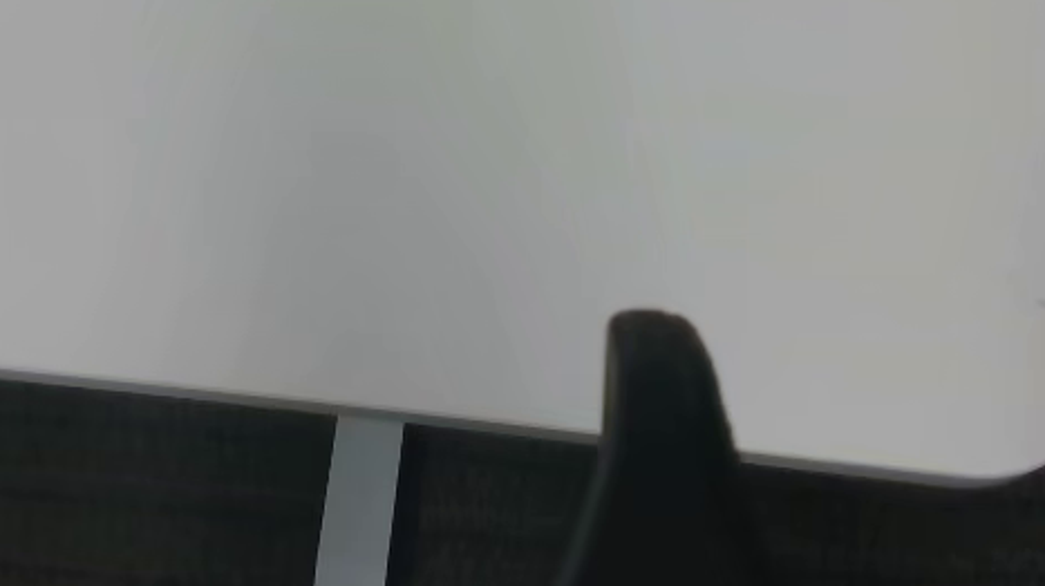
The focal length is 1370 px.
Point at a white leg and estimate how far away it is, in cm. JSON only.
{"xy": [352, 569], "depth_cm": 127.1}
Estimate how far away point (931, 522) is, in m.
1.25
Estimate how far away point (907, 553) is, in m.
1.24
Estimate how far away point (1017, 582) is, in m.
1.23
